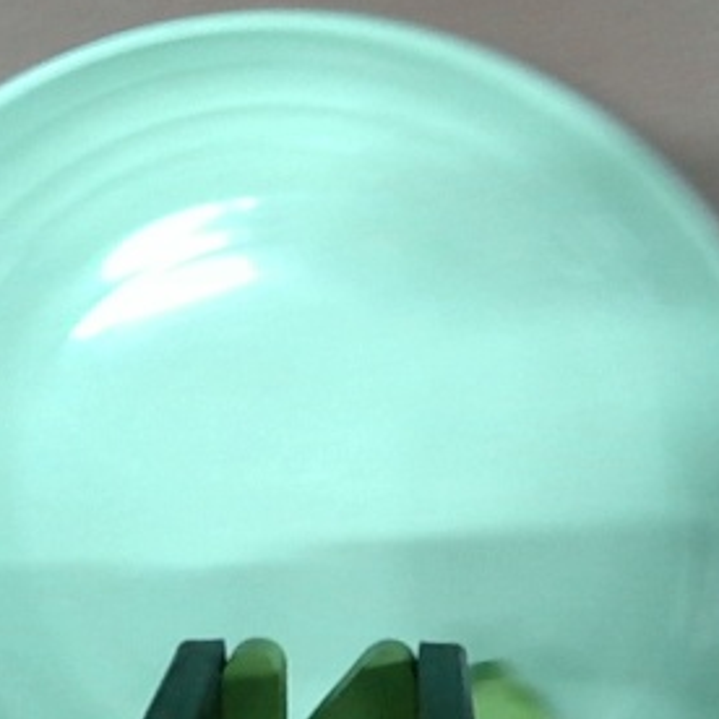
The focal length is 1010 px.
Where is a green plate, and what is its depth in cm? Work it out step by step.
Position in the image: (311, 332)
Edge pixels: (290, 14), (290, 660)
Size in the image = 660 - 14 = 646 px
Actual size ≈ 13.1 cm
Depth = focal length × actual size / size in the image = 1010 × 13.1 / 646 = 20.5 cm
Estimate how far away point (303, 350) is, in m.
0.207
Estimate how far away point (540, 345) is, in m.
0.203
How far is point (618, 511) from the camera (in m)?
0.208
